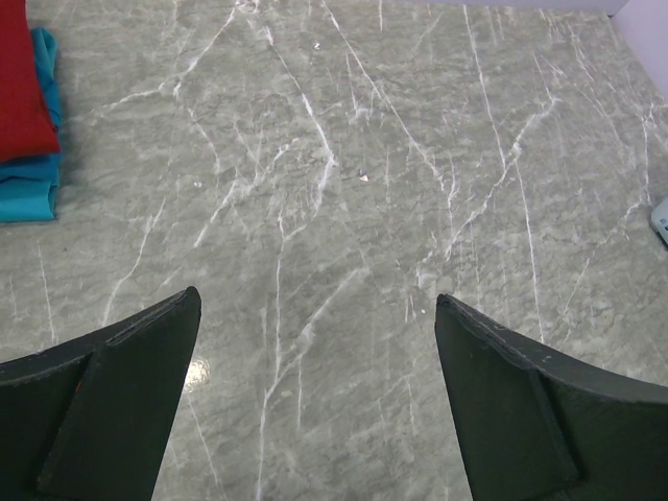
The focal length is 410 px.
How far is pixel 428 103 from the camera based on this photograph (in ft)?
1.737

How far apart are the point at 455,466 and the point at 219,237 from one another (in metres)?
0.298

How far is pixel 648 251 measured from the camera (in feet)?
1.745

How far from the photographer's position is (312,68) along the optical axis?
0.501 m

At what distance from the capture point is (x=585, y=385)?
70mm

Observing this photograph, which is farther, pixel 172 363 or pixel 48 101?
pixel 48 101

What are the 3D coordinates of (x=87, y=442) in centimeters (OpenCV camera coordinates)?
(-5.0, 3.8, 8.2)

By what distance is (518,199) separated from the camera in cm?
50.6

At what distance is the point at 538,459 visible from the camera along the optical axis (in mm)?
74

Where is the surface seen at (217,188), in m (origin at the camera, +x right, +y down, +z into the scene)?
(-0.114, -0.064, 0.405)

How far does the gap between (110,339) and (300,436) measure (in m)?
0.277

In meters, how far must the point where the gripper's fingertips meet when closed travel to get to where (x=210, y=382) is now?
0.227

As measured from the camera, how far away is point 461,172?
0.498 metres

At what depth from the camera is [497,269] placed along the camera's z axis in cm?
45.5

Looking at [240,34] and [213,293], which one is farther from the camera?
[240,34]

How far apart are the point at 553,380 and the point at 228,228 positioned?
351mm

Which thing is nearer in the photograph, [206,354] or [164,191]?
[206,354]

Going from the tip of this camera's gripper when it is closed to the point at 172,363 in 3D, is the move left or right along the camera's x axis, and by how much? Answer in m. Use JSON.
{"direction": "left", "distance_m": 0.043}

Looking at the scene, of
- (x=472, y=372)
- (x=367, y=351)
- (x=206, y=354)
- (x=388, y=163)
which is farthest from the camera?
(x=388, y=163)

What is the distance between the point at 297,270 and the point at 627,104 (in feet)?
2.052

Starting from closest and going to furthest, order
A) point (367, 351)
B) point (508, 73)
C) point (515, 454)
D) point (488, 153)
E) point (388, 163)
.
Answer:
point (515, 454)
point (367, 351)
point (388, 163)
point (488, 153)
point (508, 73)

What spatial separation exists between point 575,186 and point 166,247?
51.4 cm

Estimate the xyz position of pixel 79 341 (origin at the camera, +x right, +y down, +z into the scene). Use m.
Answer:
(-0.059, 0.021, 0.094)

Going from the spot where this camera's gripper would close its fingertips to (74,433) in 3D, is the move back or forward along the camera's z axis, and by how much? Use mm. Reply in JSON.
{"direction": "back", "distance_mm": 71}

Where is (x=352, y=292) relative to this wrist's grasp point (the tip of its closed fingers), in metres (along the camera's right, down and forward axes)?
(0.025, 0.021, 0.250)

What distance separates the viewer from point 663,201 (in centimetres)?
53.2

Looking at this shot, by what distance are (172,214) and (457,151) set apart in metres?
0.344
